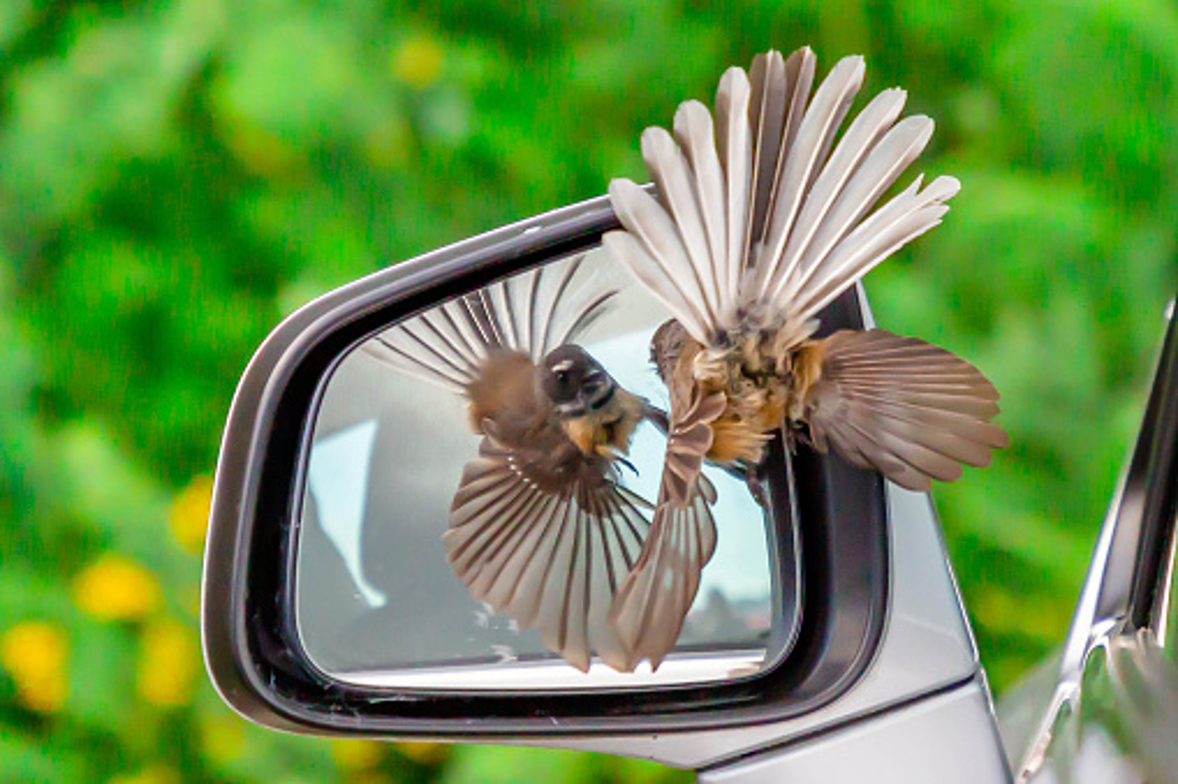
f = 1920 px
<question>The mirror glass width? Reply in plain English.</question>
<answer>Close to 5.6 in.</answer>
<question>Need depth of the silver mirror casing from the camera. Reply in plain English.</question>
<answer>Looks like 21.4 in.</answer>
